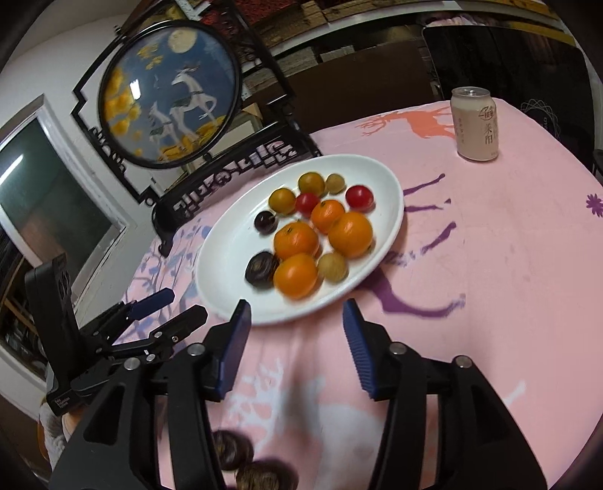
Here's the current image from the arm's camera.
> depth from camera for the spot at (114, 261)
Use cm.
The depth is 97.7 centimetres.
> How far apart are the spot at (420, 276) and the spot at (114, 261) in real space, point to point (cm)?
About 137.8 centimetres.
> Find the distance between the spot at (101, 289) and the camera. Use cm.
It's roughly 88.6 centimetres from the lens.
